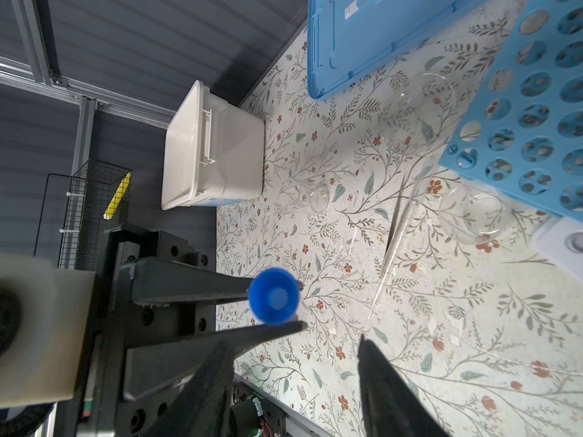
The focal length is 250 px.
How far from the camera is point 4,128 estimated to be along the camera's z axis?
59.7cm

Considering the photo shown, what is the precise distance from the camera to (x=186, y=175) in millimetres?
615

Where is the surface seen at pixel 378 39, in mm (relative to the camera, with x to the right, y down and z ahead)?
(127, -246, 351)

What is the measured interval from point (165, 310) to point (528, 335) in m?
0.292

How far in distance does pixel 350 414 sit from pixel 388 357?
0.371ft

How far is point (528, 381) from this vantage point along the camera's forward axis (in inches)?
8.35

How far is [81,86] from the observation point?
684 mm

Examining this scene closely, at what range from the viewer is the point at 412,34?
306 mm

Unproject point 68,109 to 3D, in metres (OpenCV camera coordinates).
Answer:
(-0.607, -0.279, 0.673)

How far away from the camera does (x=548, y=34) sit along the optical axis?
6.69 inches

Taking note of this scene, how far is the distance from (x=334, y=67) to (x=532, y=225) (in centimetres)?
35.6

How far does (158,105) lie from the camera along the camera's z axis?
2.607 ft

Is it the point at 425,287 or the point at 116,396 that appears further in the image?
the point at 425,287

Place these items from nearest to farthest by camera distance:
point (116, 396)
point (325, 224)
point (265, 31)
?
point (116, 396) → point (325, 224) → point (265, 31)

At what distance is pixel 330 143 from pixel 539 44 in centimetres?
27.8

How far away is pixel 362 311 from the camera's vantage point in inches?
13.89

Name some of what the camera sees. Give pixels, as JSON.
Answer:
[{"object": "beaker", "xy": [303, 193]}]

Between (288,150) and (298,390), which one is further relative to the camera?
(288,150)
